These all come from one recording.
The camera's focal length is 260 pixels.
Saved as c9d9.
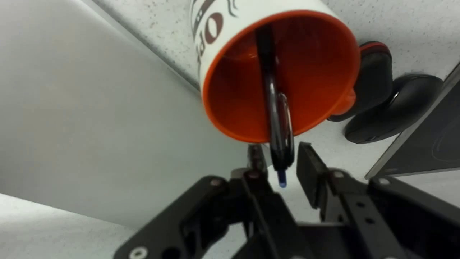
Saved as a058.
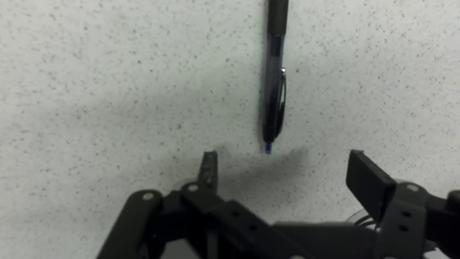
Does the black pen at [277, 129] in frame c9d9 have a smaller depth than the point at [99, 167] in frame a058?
yep
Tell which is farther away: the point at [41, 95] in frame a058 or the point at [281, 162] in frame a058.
the point at [281, 162] in frame a058
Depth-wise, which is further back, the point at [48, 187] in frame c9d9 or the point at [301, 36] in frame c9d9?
the point at [48, 187] in frame c9d9
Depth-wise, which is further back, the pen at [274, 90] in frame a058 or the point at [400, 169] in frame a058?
the point at [400, 169] in frame a058
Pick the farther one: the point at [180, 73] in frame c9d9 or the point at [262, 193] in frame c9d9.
the point at [180, 73] in frame c9d9
